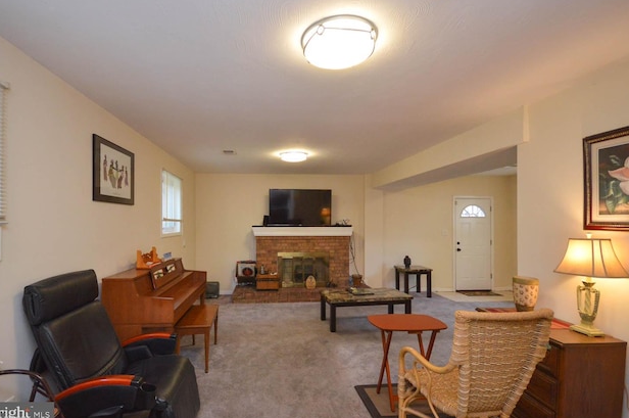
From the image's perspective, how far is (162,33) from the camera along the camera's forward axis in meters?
1.66

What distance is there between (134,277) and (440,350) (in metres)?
3.23

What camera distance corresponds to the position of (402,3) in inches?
57.6

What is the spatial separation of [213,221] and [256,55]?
5164 millimetres

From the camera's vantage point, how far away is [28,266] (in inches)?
77.3

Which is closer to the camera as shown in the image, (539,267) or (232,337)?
(539,267)

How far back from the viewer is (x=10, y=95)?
6.03ft

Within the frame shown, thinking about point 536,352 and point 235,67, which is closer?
point 536,352

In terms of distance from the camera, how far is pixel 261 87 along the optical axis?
2.37 metres

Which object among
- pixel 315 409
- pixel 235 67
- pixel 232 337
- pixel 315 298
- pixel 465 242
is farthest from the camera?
pixel 465 242

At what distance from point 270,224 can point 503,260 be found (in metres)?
5.03

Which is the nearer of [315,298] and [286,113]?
[286,113]

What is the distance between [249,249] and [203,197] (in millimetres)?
1415

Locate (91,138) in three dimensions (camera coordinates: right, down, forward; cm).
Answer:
(-184, -58, 267)

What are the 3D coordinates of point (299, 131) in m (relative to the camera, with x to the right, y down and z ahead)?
(-0.16, -0.84, 3.54)

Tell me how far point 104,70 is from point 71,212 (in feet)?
3.51

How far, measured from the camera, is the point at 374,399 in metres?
2.65

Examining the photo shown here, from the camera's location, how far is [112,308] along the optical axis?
2.73 meters

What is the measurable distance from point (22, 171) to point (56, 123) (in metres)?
0.48

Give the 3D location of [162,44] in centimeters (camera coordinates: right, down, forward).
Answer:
(-83, -90, 178)

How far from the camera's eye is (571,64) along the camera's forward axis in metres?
2.04

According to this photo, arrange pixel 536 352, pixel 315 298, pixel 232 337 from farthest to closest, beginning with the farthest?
pixel 315 298
pixel 232 337
pixel 536 352

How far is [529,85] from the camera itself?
7.69 ft
